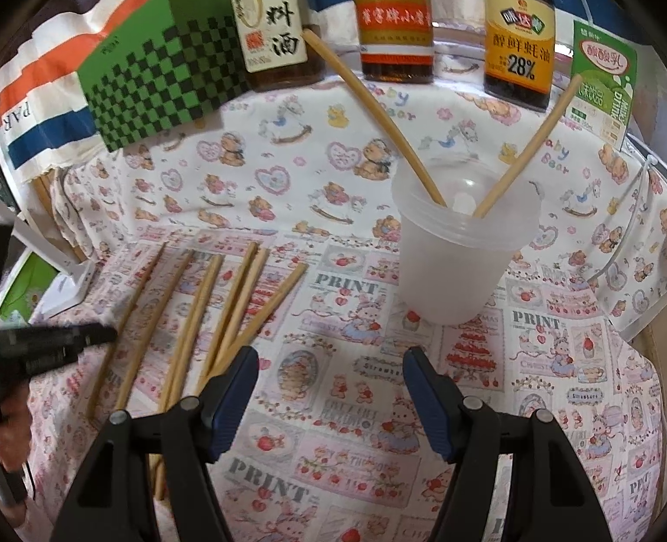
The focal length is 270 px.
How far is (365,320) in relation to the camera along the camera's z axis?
198 mm

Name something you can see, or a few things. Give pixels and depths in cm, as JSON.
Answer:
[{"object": "loose chopsticks", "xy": [229, 310], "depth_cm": 21.1}, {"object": "cup", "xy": [463, 249], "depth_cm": 12.1}]

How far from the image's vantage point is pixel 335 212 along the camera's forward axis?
24.8 cm

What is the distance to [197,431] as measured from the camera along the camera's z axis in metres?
0.062

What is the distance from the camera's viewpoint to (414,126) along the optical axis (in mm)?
165

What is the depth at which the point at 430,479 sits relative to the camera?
4.45 inches

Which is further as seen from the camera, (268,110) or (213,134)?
(213,134)

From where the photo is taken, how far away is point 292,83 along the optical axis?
7.25 inches

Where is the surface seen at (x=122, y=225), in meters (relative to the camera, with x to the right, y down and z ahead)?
(-0.365, -0.083, 0.347)

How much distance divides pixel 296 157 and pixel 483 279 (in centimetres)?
17.3

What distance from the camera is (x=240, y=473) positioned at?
0.124 m

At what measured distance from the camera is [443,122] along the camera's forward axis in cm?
15.6

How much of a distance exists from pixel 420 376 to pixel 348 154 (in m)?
0.170

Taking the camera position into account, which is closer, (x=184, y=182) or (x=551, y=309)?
(x=551, y=309)

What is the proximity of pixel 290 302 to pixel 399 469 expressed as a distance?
0.494ft

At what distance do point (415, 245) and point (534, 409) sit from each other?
5.78 inches

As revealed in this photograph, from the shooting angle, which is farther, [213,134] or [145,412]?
[213,134]

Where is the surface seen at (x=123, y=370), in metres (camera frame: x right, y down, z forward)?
(-0.195, 0.090, 0.176)
